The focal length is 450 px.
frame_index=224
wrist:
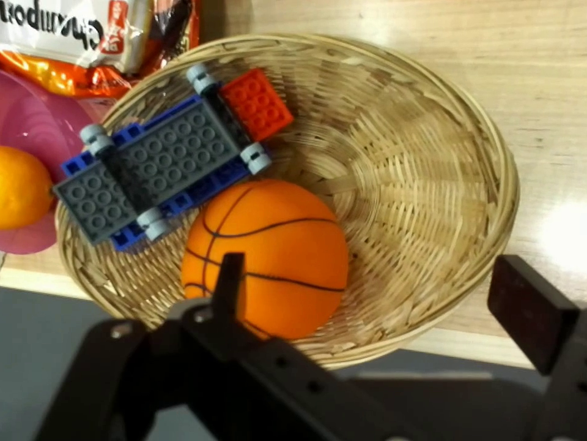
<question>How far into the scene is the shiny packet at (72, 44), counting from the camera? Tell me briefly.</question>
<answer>About 24.6 centimetres.</answer>
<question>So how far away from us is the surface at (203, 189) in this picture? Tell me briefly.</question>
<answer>Roughly 21.7 centimetres from the viewpoint.</answer>
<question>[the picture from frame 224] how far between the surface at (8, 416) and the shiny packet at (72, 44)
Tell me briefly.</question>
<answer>roughly 221.8 centimetres</answer>
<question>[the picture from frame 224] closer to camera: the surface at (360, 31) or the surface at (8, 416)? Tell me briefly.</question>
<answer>The surface at (360, 31), it seems.</answer>
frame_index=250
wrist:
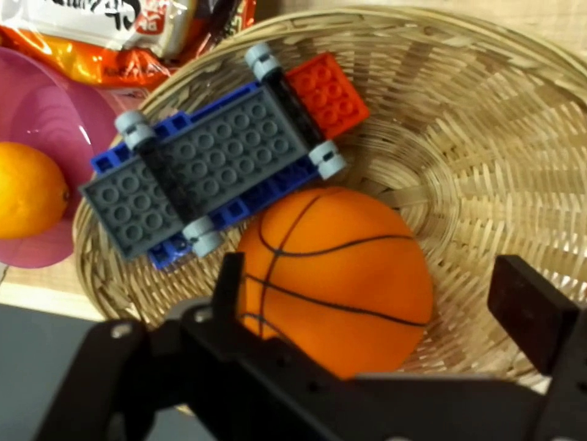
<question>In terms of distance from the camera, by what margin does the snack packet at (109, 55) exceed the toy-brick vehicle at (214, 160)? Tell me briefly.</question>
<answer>4.6 centimetres.</answer>
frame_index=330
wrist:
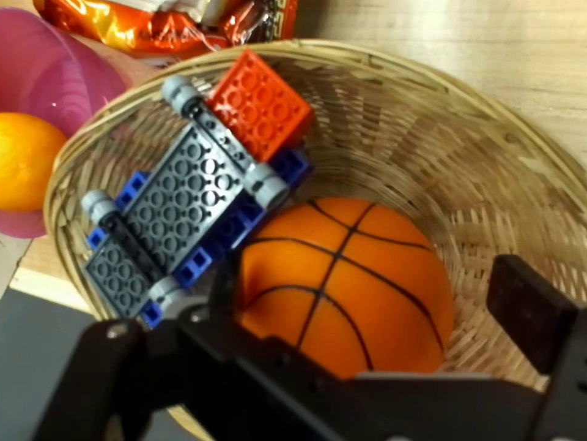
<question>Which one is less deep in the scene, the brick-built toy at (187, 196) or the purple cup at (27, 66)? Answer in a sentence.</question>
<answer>The brick-built toy is closer to the camera.</answer>
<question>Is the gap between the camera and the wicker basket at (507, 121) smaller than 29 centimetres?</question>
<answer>Yes.</answer>
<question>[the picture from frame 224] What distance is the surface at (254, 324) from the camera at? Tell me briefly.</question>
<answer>Approximately 20.7 centimetres.</answer>
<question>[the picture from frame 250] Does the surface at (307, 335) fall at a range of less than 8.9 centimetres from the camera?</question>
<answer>No.</answer>
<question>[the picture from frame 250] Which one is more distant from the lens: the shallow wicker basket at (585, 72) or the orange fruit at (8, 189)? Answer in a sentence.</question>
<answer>My answer is the orange fruit.</answer>
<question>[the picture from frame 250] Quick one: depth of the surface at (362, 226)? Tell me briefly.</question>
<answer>Close to 16.9 centimetres.</answer>
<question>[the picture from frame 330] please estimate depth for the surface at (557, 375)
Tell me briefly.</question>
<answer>Somewhere near 8.7 centimetres.</answer>
